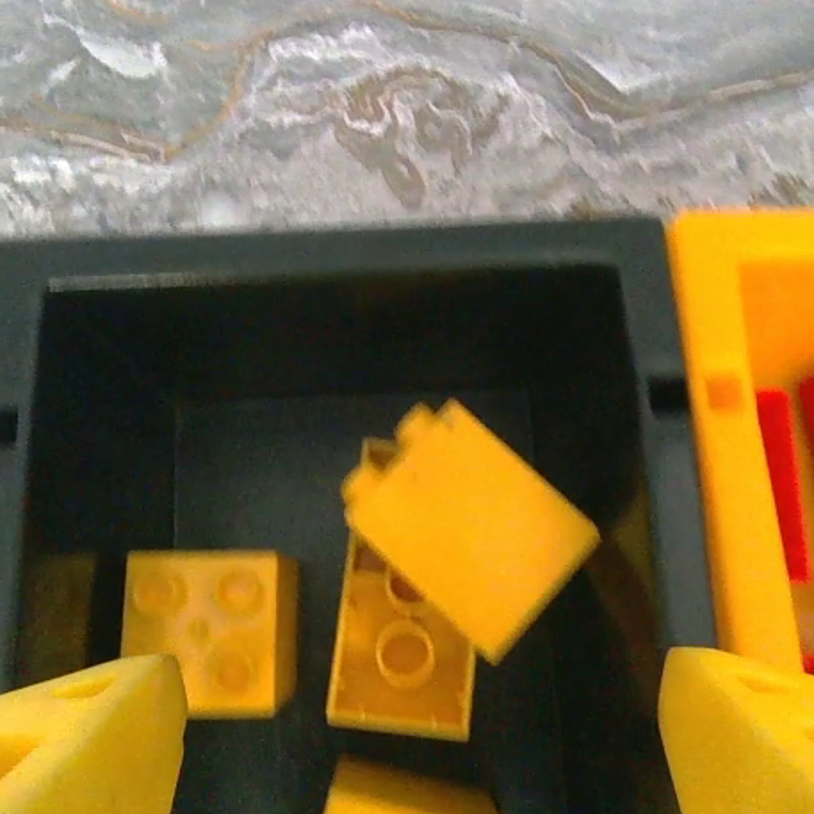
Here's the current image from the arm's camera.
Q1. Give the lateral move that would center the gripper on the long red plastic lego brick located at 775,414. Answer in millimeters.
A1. Looks like 89 millimeters right.

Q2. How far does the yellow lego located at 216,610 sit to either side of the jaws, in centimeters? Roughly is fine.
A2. That's 4 centimeters left.

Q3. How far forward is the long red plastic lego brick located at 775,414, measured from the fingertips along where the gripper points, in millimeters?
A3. About 91 millimeters.

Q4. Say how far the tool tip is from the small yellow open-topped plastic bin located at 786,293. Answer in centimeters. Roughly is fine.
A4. The small yellow open-topped plastic bin located at 786,293 is 11 centimeters away.

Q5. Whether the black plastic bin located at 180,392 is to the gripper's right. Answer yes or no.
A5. no

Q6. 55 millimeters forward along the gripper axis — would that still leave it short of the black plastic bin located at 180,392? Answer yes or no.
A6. yes

